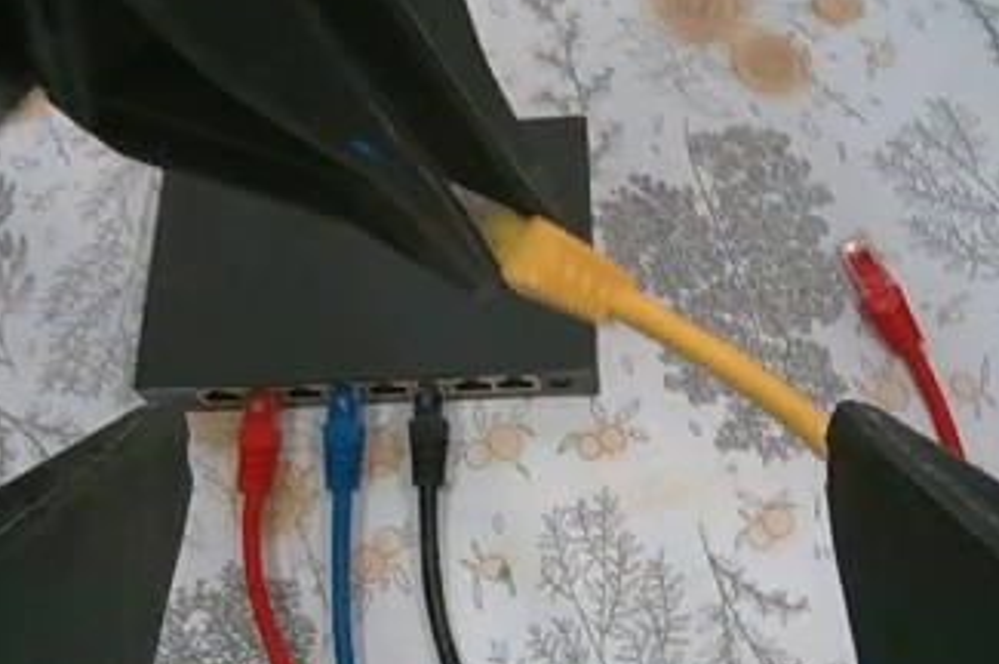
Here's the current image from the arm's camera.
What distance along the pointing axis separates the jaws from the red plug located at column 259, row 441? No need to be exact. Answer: Roughly 0.14 m ahead of the tips.
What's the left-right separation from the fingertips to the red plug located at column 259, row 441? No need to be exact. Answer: Close to 0.09 m to the left.
